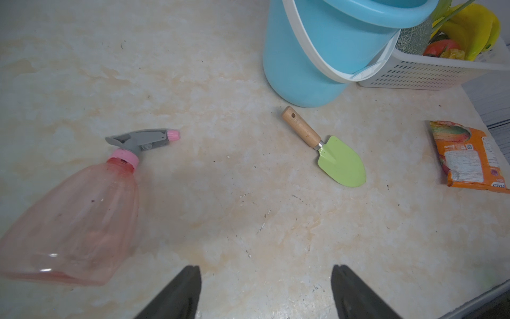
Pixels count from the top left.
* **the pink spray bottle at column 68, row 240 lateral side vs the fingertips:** left
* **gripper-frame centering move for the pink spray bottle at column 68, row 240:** 16.2 centimetres left; 3.0 centimetres down
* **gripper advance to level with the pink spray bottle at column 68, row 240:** 4.6 centimetres
